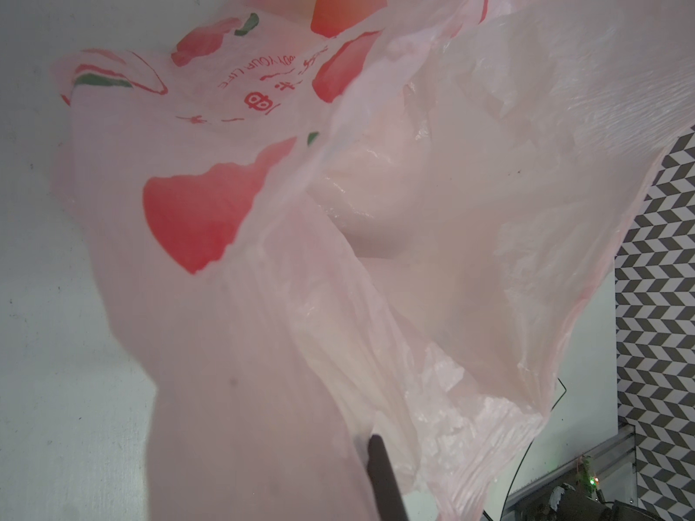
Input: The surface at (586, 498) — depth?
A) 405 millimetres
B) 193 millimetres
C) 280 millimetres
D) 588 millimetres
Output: A
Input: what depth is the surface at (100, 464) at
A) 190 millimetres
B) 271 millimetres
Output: A
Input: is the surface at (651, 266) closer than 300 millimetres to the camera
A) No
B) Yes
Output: A
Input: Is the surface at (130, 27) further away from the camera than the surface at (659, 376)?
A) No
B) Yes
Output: A
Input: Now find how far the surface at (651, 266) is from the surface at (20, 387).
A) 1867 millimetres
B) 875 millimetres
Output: B
